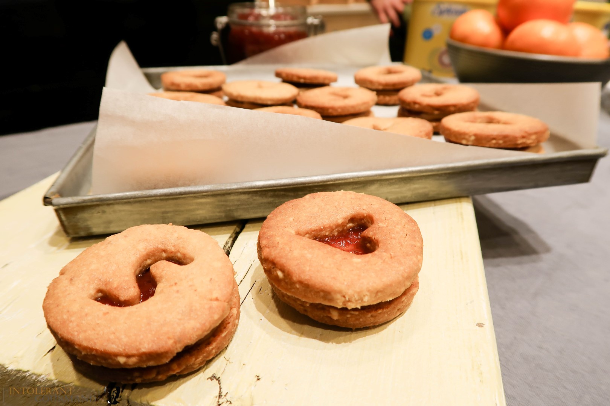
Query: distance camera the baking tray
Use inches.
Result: 10.6
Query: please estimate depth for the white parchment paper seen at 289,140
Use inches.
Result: 11.1
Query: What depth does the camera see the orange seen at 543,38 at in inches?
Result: 15.8
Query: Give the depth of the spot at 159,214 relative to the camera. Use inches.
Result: 10.4
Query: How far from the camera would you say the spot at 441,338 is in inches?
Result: 8.2
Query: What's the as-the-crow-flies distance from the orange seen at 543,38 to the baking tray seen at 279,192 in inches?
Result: 11.3
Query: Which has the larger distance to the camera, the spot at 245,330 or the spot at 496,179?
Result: spot at 496,179
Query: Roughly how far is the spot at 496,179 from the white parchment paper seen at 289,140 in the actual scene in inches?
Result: 5.2
